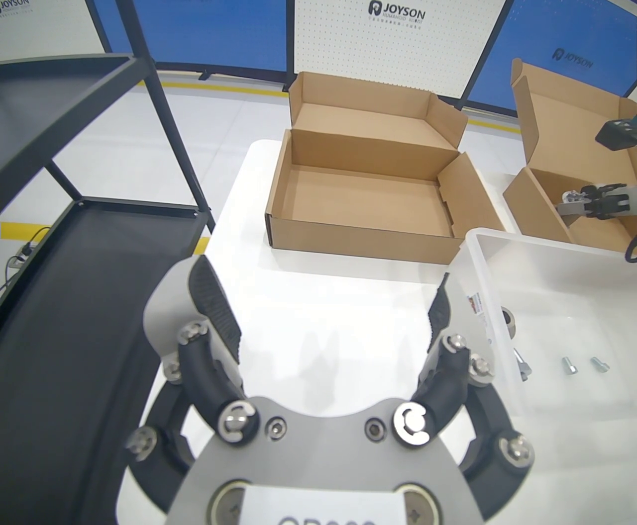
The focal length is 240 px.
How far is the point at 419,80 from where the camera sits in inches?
63.97

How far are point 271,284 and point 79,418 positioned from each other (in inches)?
14.49

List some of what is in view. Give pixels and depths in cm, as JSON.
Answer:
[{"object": "bare floor", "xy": [234, 123], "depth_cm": 149.5}, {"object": "tray", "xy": [497, 239], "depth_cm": 27.7}]

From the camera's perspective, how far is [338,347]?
0.894 ft

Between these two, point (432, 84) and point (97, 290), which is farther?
point (432, 84)

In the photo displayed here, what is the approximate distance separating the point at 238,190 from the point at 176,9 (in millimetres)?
1957

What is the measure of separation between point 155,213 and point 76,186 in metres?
0.960

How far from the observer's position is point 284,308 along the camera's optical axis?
0.291m

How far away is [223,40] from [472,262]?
6.970 ft

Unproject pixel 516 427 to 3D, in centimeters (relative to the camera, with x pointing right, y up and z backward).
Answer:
(22.5, -18.1, -24.4)

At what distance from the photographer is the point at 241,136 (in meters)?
1.423

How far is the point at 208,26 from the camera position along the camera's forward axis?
4.770 feet

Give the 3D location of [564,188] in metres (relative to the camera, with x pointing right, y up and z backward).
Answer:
(0.512, 0.155, -0.447)

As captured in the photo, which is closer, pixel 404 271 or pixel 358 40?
pixel 404 271

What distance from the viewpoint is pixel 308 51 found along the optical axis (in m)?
1.480

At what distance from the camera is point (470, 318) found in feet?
0.297

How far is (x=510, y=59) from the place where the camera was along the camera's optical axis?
5.006 ft

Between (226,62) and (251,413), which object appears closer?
(251,413)
